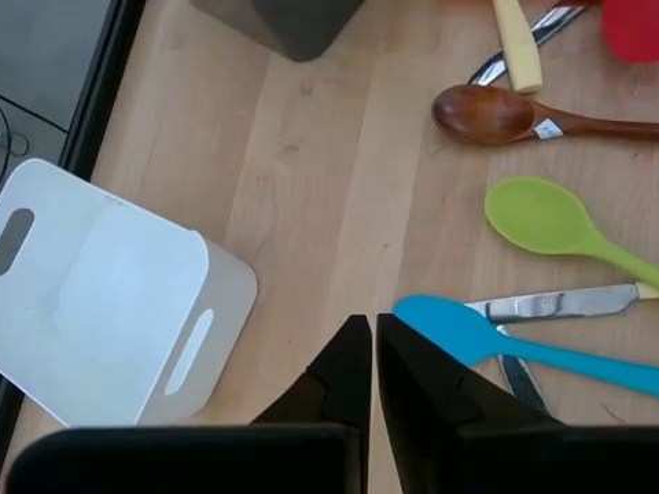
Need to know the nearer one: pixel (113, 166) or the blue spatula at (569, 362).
The blue spatula at (569, 362) is closer.

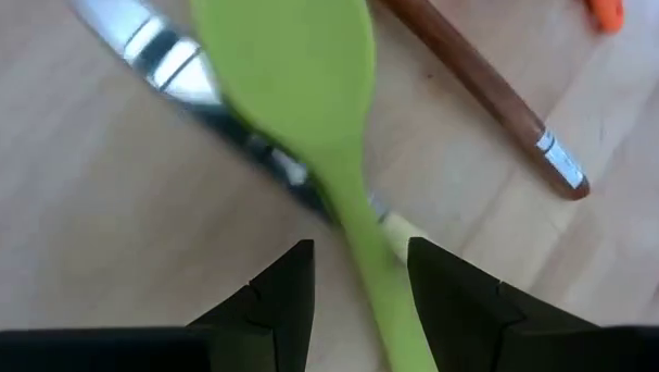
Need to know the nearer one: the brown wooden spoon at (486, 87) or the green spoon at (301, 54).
The green spoon is closer.

